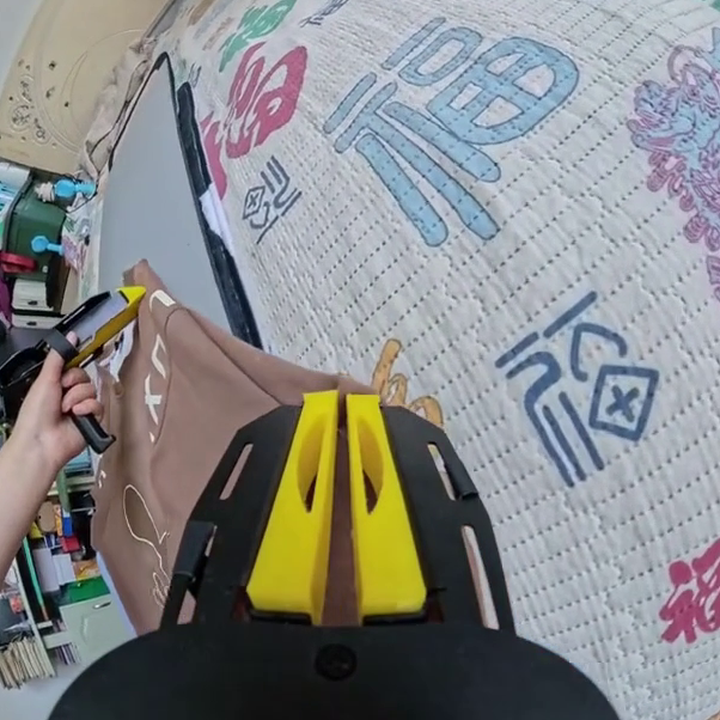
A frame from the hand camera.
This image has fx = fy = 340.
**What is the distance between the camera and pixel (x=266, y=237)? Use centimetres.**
32.6 centimetres

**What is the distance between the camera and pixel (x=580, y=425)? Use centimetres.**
16.2 centimetres

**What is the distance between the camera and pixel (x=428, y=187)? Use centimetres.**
22.7 centimetres

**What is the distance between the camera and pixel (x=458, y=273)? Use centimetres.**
21.1 centimetres

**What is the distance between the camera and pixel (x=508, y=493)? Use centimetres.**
18.2 centimetres

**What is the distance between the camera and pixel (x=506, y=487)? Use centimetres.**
18.5 centimetres

